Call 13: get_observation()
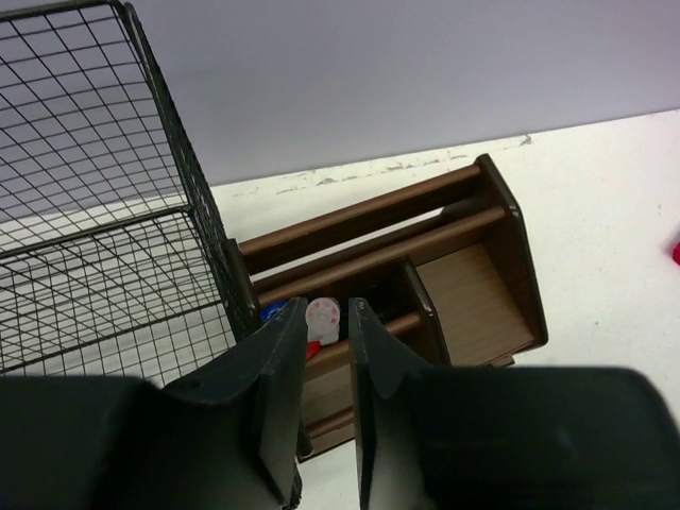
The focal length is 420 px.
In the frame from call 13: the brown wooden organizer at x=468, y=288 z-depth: 29.6 cm
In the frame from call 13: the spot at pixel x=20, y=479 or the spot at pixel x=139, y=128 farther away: the spot at pixel x=139, y=128
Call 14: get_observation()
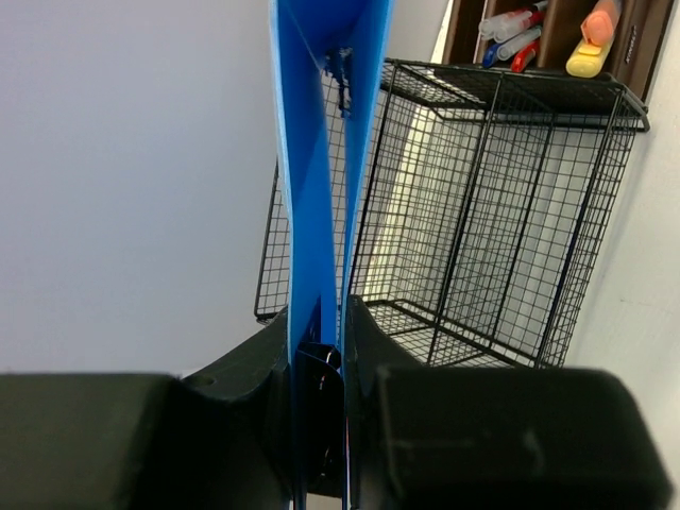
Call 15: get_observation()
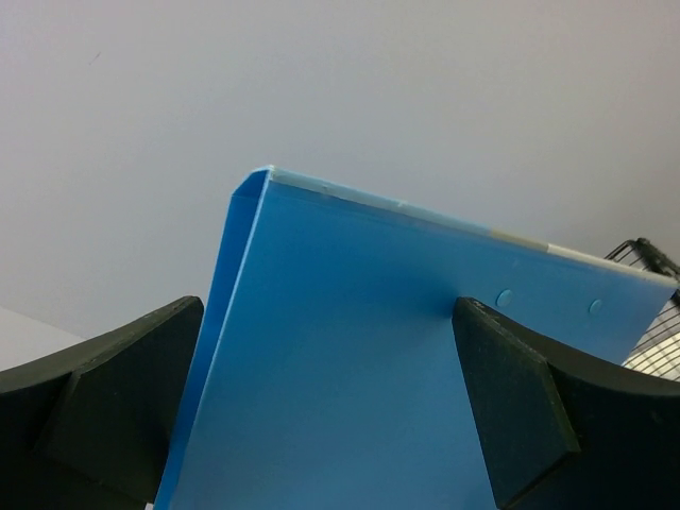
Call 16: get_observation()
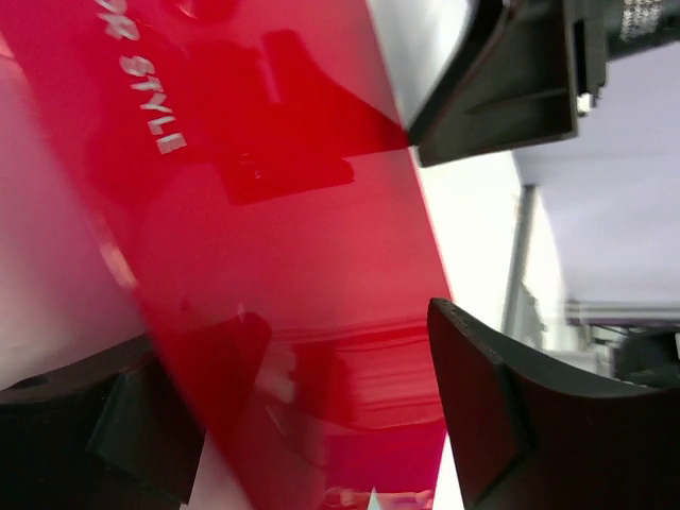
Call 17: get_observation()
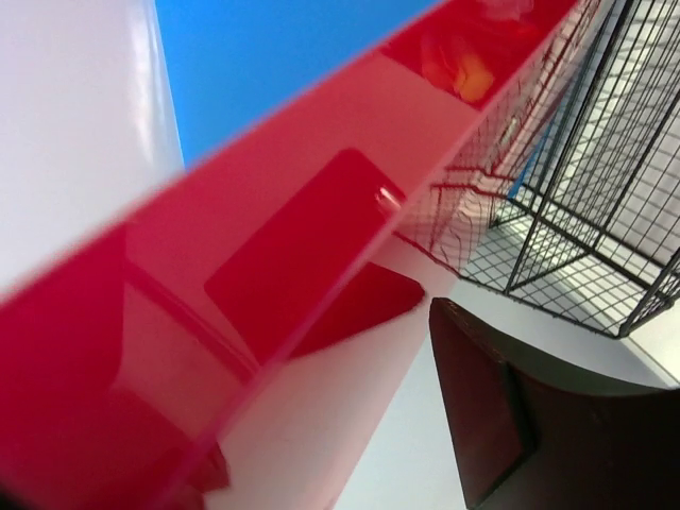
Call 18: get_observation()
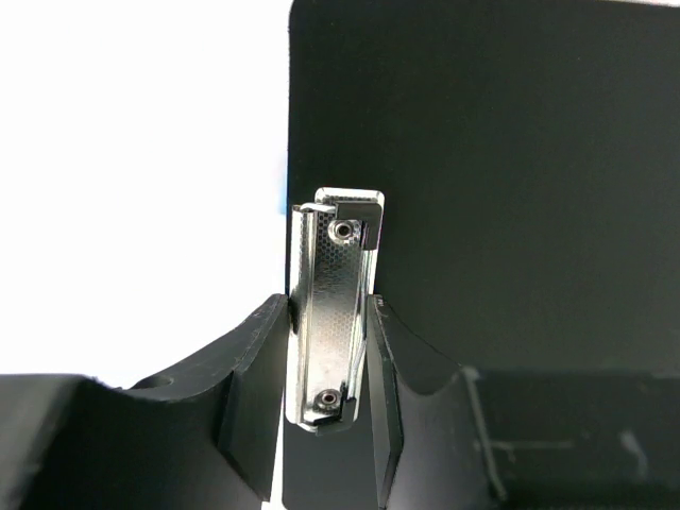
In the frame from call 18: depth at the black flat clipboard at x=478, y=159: 15.2 cm
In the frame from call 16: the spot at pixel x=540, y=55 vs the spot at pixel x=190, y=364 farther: the spot at pixel x=540, y=55
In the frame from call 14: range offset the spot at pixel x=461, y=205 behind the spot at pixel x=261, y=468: 41.5 cm
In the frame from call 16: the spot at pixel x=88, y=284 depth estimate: 11.2 cm
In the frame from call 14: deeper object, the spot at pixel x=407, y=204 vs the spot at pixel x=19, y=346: the spot at pixel x=407, y=204
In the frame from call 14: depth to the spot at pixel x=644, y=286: 37.3 cm
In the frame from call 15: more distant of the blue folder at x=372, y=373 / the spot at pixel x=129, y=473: the blue folder at x=372, y=373
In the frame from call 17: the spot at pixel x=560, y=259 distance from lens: 45.1 cm
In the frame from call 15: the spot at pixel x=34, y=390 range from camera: 7.0 cm
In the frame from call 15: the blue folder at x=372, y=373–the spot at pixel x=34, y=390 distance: 9.8 cm
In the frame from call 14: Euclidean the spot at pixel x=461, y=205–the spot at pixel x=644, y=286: 19.4 cm
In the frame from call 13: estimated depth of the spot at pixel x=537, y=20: 31.6 cm
